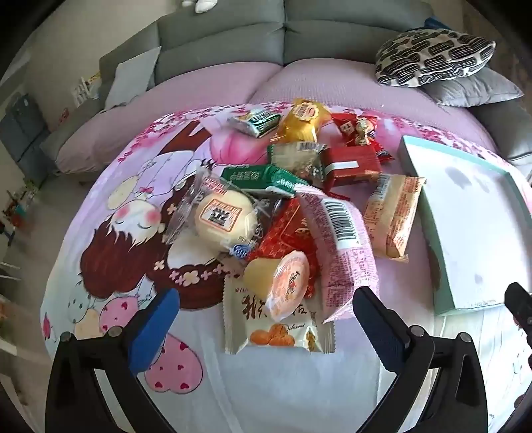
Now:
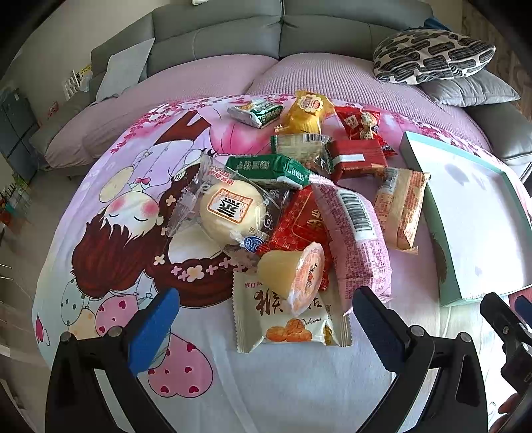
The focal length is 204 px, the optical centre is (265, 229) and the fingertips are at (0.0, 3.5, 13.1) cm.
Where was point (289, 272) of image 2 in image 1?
[267, 279]
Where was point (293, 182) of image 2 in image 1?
[283, 191]
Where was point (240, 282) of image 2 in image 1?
[230, 288]
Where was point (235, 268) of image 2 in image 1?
[227, 274]
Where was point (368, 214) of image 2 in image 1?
[353, 222]
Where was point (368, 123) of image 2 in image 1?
[363, 129]
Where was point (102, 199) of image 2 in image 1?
[109, 206]
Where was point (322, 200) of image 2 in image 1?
[308, 209]
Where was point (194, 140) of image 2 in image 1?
[195, 151]
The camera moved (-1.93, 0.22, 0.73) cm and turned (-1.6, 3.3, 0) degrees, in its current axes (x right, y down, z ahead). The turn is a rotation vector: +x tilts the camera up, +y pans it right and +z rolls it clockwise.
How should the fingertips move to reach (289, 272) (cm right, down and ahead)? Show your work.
Same point in image 1: (267, 279)
Lens distortion: small
Corrected for the turn = (267, 279) rotated by (1.6, -3.3, 0) degrees = (255, 273)
Disparity in x = 255 - 289 = -34 px
Pixels from centre = 255 - 265 = -10 px
Depth = (focal length * move right - pixels from centre * move ahead) / disparity = (204 * (-1.93) - (-10) * 0.73) / (-34) = (-393.72 - (-7.3)) / (-34) = -386.42 / (-34) = 11.4 cm
Right of the camera = (x - centre x) * depth / focal length = (289 - 265) * 11.4 / 204 = 1.3 cm
Down from the camera = (y - centre y) * depth / focal length = (272 - 229) * 11.4 / 204 = 2.4 cm
From the fingertips = (right, down, depth) - fingertips = (1.3, 2.4, 11.4) - (0.0, 3.5, 13.1) = (1.3, -1.1, -1.7) cm
Between the fingers? maybe
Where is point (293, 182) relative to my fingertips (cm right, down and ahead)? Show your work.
Same point in image 1: (283, 191)
Lens distortion: small
Corrected for the turn = (283, 191) rotated by (1.6, -3.3, 0) degrees = (271, 185)
Disparity in x = 271 - 293 = -22 px
Pixels from centre = 271 - 265 = 6 px
Depth = (focal length * move right - pixels from centre * move ahead) / disparity = (204 * (-1.93) - 6 * 0.73) / (-22) = (-393.72 - 4.38) / (-22) = -398.1 / (-22) = 18.1 cm
Right of the camera ~ 2.6 cm
Down from the camera ~ -4.3 cm
From the fingertips = (right, down, depth) - fingertips = (2.6, -4.3, 18.1) - (0.0, 3.5, 13.1) = (2.6, -7.8, 5.0) cm
Between the fingers? no
